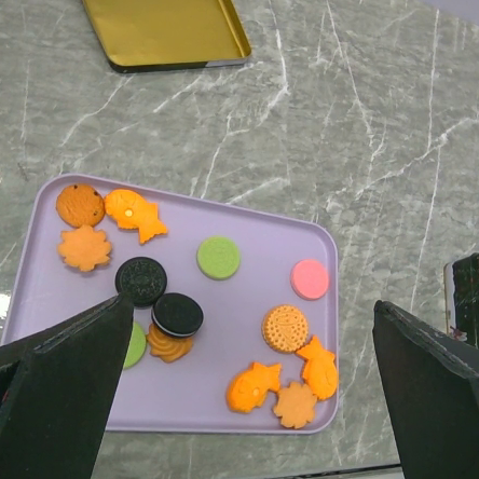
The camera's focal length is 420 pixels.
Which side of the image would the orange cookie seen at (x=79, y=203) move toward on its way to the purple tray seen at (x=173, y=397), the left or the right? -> right
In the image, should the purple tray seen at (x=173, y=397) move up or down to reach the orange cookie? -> up
